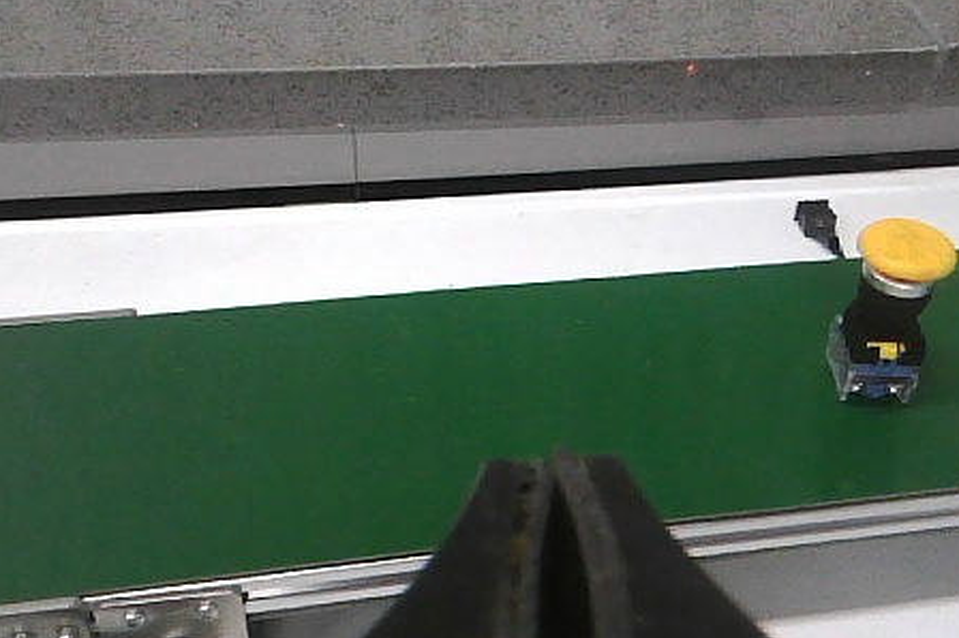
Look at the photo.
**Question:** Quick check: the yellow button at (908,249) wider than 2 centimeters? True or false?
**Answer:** true

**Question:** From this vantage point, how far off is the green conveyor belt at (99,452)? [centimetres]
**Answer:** It's about 41.4 centimeters away.

